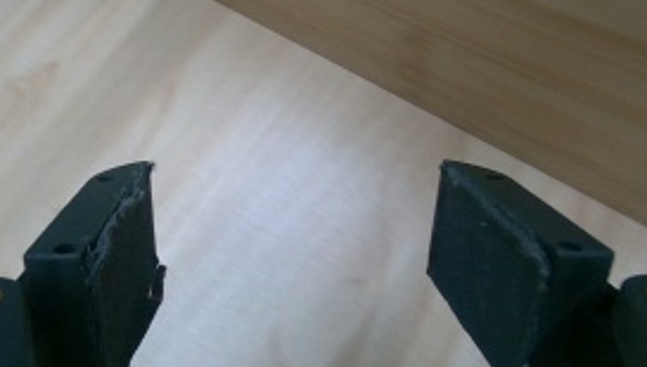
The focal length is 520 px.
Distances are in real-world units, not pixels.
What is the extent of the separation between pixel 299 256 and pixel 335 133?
1.77 inches

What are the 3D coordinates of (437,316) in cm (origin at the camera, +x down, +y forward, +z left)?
(3.7, 14.6, -3.1)

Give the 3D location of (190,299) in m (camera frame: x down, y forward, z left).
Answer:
(0.037, 0.160, 0.043)

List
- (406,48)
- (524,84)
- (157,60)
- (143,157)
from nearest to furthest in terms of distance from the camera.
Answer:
(524,84)
(406,48)
(143,157)
(157,60)

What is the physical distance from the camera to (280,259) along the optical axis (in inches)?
6.34

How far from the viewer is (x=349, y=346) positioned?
14.6cm

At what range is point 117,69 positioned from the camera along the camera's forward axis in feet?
0.694

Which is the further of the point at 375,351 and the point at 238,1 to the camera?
the point at 238,1

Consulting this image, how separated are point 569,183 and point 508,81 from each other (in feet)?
0.127

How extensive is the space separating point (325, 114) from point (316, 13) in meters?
0.034

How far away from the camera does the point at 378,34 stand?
0.160 meters

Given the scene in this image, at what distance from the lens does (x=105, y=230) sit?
0.263 ft

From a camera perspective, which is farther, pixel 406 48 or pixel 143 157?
pixel 143 157

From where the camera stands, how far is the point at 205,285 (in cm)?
16.1

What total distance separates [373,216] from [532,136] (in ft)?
0.162

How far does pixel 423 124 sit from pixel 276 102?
0.053m

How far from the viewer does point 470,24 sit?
13.1cm

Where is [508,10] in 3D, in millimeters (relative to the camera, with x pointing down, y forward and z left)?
(-38, 120, -40)

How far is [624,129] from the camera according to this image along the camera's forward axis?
0.413ft

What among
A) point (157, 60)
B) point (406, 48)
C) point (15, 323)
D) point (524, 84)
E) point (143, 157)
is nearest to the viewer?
point (15, 323)

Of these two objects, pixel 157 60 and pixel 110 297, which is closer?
pixel 110 297

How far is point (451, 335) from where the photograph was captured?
0.471 ft

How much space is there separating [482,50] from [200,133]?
101mm
